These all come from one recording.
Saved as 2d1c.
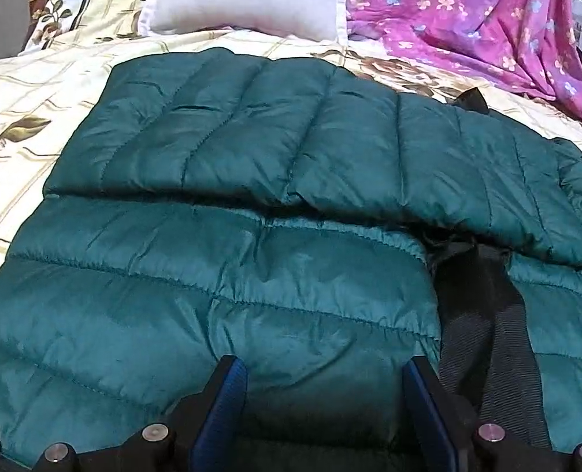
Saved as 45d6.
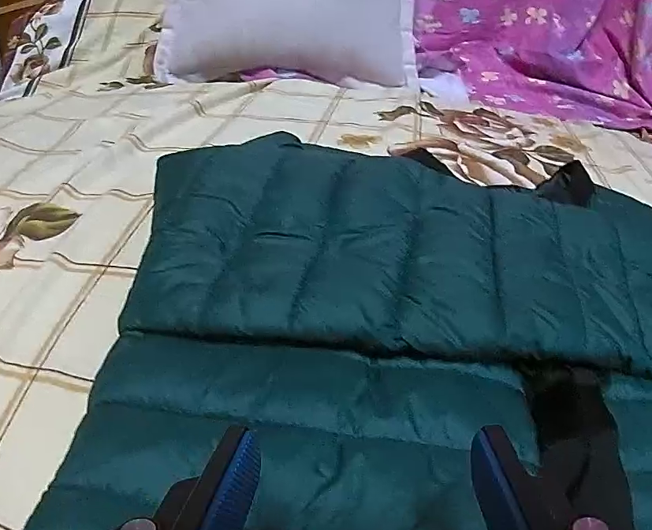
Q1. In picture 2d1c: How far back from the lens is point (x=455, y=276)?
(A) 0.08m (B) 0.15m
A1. (B)

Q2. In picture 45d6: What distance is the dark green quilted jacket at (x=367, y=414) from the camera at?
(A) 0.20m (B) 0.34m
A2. (A)

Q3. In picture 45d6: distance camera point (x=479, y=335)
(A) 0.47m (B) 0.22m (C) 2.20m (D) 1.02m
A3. (B)

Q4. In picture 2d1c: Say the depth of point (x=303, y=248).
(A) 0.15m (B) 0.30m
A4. (A)

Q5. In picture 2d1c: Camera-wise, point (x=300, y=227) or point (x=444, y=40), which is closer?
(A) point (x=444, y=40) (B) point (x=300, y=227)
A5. (B)

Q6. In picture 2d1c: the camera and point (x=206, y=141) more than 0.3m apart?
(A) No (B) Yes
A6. (A)

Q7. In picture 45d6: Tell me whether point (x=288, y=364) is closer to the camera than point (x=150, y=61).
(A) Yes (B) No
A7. (A)

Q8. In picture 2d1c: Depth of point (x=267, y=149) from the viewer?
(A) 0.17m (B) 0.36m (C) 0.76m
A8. (A)

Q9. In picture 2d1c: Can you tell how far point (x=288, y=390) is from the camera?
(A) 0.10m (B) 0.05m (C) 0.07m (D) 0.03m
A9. (A)

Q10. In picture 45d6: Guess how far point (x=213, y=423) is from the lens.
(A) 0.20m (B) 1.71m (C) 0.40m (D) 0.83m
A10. (A)

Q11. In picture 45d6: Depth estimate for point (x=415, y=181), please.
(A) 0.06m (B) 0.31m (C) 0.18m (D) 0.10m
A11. (B)

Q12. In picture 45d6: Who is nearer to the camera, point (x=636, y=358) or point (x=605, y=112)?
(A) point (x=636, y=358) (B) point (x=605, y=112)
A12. (A)

